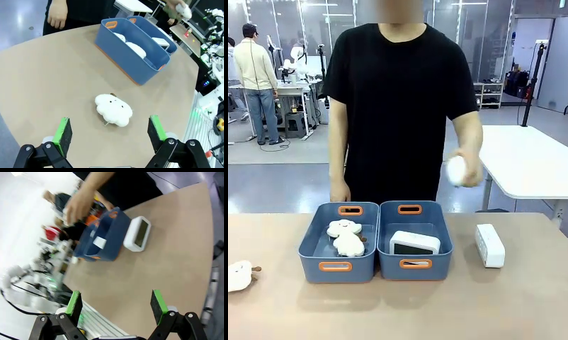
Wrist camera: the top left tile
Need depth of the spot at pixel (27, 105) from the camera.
about 28.3 cm

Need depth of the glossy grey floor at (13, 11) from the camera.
about 156.9 cm

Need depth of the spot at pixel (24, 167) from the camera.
about 6.6 cm

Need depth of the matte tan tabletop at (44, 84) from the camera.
about 33.5 cm

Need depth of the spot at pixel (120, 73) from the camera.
about 49.0 cm

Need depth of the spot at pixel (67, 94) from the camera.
about 35.1 cm

